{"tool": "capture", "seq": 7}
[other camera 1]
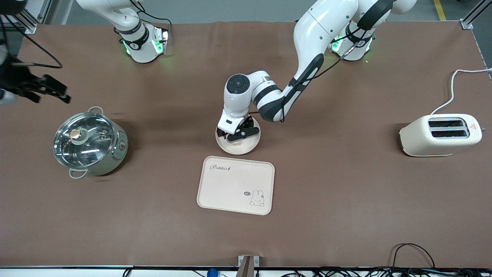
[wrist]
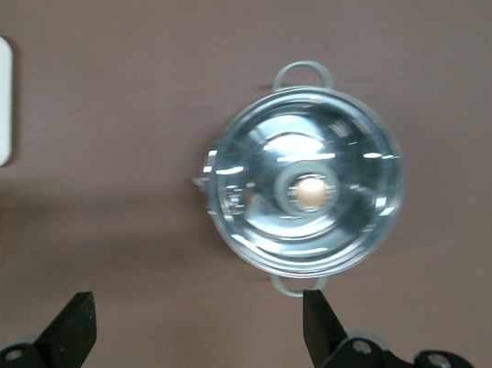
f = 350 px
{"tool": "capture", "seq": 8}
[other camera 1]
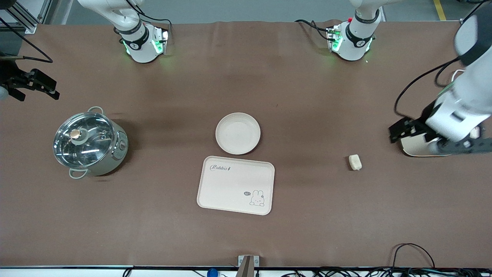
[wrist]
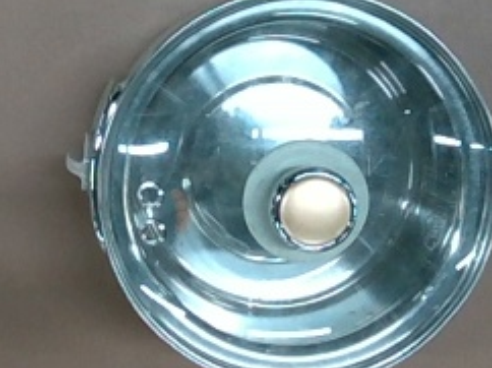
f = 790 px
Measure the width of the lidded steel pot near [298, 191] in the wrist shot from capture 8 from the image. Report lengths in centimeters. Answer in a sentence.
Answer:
The estimated width of the lidded steel pot near [298, 191] in the wrist shot from capture 8 is 25.0 centimetres.
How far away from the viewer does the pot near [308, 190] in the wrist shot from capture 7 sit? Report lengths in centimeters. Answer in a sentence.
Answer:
The camera is separated from the pot near [308, 190] in the wrist shot from capture 7 by 40.3 centimetres.
